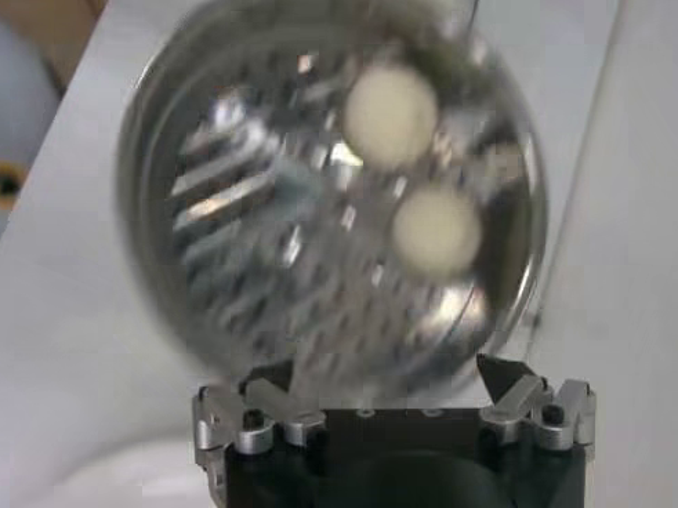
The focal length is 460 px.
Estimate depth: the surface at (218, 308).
34.1 cm

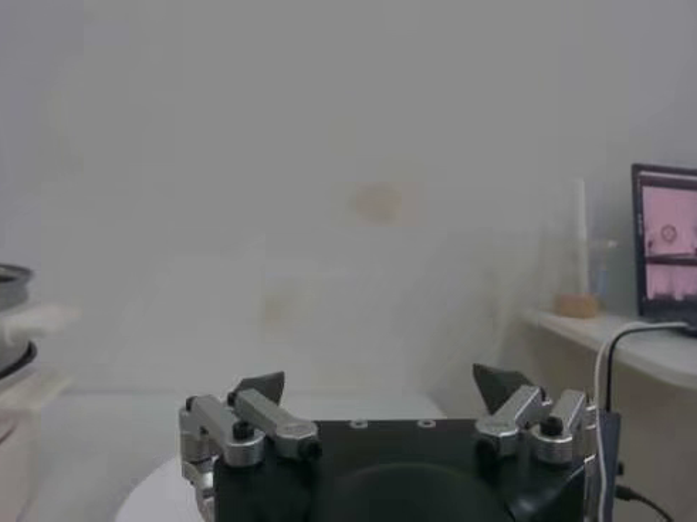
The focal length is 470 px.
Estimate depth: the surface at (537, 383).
84.0 cm

